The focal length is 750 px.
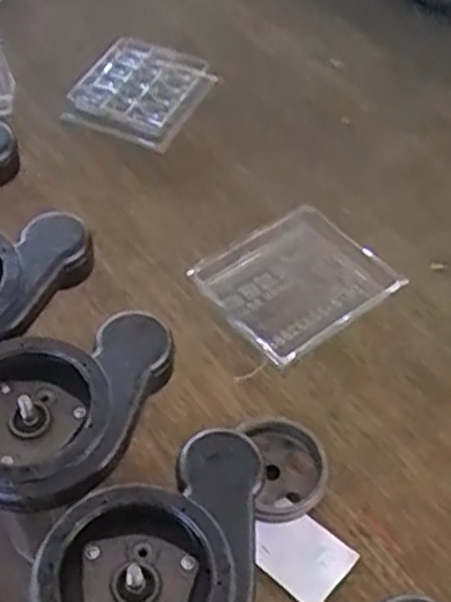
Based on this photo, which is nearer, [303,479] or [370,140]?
[303,479]

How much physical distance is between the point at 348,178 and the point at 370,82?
0.736 feet

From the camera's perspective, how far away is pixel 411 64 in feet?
3.923

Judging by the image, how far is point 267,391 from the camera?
725 millimetres

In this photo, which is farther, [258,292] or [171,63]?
[171,63]

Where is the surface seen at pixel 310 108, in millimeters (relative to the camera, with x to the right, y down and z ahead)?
(113, -259, 1051)

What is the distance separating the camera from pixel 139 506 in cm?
44.2

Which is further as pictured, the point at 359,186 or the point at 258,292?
the point at 359,186

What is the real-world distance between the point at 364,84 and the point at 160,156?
35.0cm

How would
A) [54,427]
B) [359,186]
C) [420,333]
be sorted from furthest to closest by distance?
1. [359,186]
2. [420,333]
3. [54,427]

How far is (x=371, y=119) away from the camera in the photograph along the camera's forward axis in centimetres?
106.4

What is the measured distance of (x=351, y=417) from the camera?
72.5 centimetres

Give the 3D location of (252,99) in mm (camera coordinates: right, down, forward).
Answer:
(36, -269, 1039)

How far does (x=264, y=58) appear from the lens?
1148mm

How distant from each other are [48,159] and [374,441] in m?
0.502

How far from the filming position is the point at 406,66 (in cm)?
119.2

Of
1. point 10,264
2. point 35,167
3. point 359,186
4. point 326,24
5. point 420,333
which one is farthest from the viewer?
point 326,24

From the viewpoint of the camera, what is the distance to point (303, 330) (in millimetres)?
776

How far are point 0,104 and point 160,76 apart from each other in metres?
0.220

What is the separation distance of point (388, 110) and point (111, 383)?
74.0 centimetres

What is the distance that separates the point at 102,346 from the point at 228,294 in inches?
10.93

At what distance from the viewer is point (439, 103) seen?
1111mm

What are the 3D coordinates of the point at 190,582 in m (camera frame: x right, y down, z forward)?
(-0.021, 0.165, 0.431)
